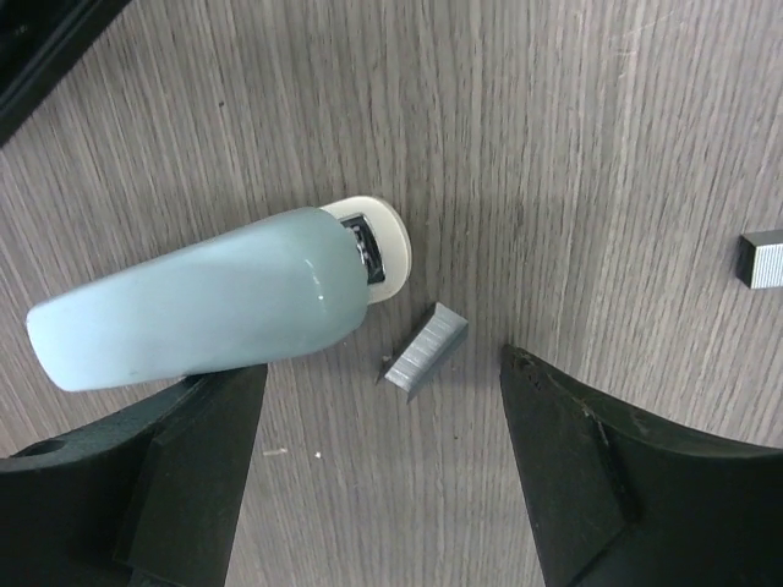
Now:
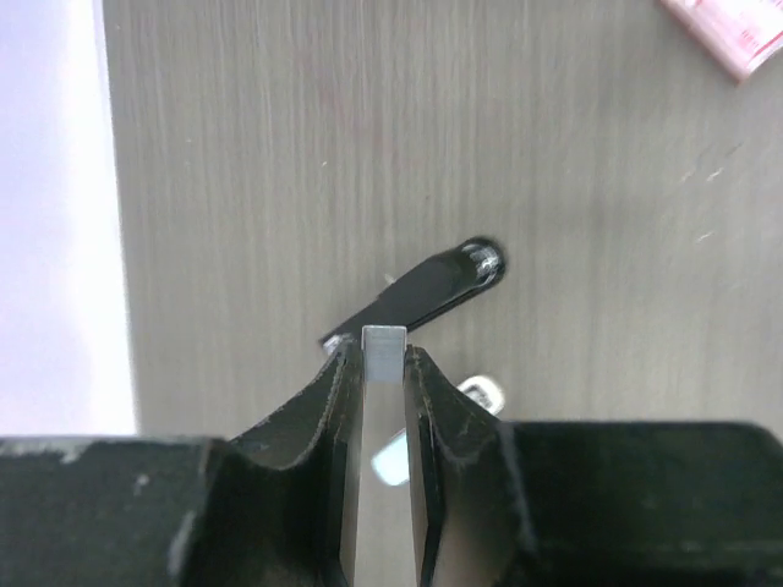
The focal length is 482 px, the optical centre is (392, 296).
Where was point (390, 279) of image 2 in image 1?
out of view
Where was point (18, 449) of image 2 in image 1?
on the gripper
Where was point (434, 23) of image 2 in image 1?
out of view
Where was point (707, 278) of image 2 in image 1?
out of view
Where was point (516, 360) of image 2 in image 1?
[408, 52]
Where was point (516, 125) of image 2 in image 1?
out of view
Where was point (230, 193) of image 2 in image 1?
out of view
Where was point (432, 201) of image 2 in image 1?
out of view
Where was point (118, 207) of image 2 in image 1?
out of view
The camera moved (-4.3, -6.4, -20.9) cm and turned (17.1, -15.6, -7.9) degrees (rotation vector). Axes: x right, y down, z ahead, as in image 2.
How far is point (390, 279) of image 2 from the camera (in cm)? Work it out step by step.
Same point in image 1: out of view, so can't triangulate
Depth by eye: about 36.7 cm
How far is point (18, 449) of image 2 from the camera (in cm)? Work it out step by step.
Same point in image 1: it moves with the camera, so can't triangulate
Depth by eye: about 3.4 cm
